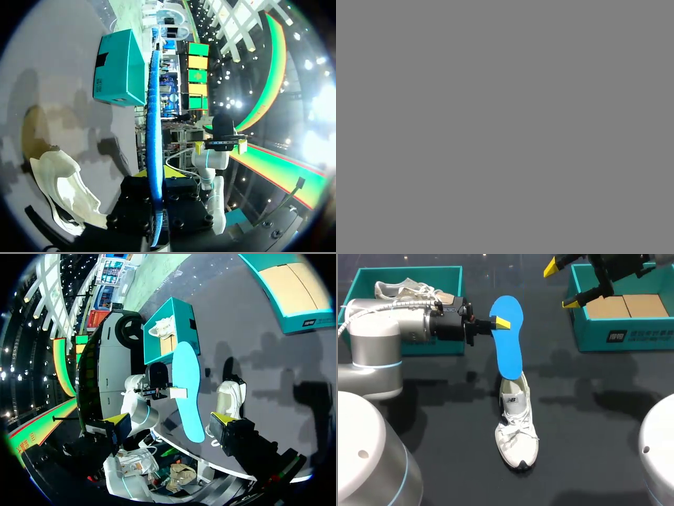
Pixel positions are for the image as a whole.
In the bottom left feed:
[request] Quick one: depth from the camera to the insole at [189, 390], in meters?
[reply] 0.244 m
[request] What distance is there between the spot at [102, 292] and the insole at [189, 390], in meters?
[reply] 8.354 m
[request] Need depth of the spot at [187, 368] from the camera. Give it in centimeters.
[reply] 24.5 cm
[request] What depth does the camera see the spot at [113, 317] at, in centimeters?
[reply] 236.7 cm
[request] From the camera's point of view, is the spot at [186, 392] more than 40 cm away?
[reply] no
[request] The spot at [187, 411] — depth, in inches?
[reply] 10.0 in
